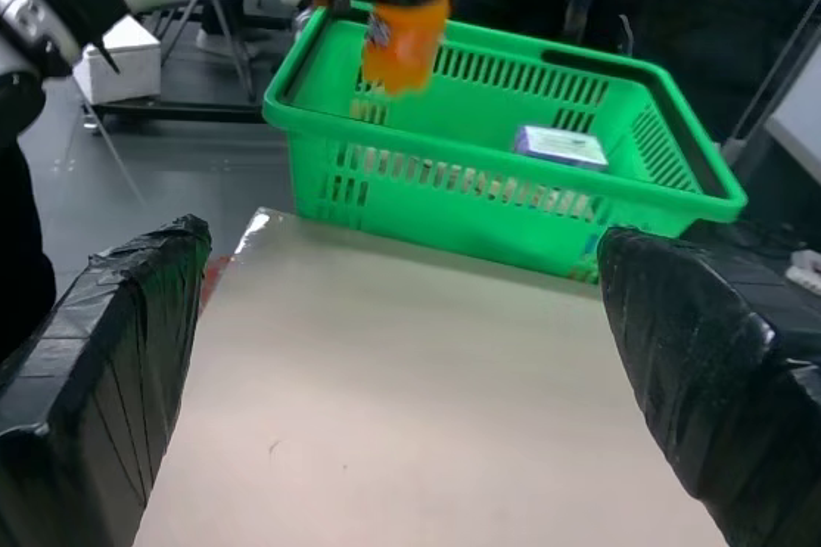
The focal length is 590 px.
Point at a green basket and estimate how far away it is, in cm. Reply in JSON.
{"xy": [497, 157], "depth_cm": 49.2}
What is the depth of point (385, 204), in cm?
55.8
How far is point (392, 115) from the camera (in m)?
0.769
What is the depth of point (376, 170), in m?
0.539
